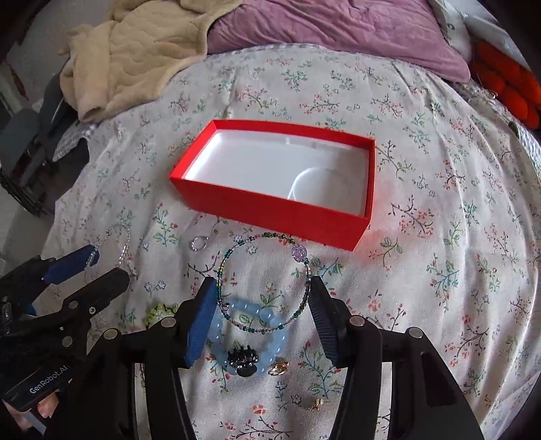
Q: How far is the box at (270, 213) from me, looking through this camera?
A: ~0.172 metres.
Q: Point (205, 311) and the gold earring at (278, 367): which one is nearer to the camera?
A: Point (205, 311).
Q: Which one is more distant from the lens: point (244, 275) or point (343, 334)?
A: Point (244, 275).
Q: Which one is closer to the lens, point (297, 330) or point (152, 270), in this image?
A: Point (297, 330).
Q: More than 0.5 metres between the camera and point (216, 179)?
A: No.
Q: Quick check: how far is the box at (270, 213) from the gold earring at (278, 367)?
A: ~0.131 metres.
